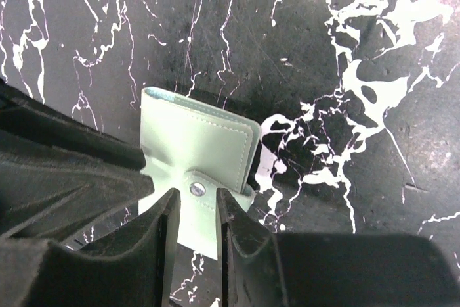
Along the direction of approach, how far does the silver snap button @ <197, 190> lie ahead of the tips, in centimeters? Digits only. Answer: 1.7
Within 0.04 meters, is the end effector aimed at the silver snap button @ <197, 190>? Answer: yes
